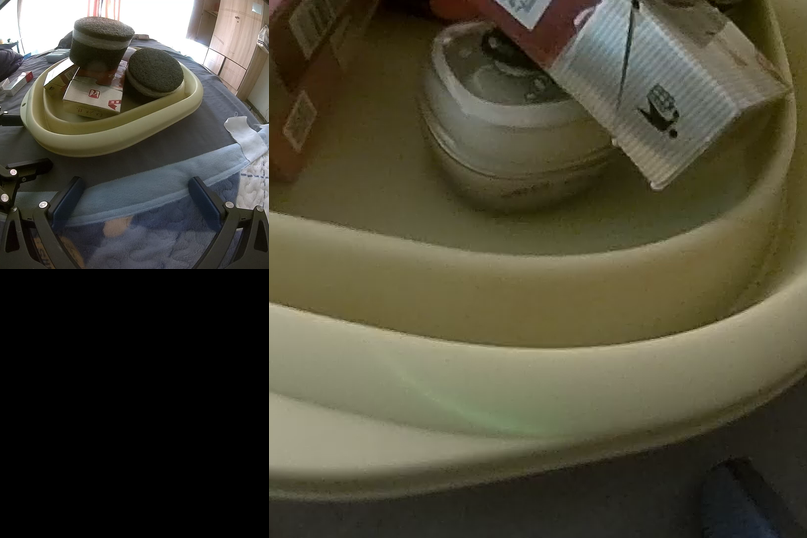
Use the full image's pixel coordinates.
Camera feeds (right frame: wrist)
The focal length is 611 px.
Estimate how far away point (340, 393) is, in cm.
7.1
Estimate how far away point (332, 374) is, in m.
0.07
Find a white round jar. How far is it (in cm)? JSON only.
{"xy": [505, 117], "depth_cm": 10.8}
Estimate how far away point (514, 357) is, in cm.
7.2
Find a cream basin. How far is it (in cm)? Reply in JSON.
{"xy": [347, 275], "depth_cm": 8.9}
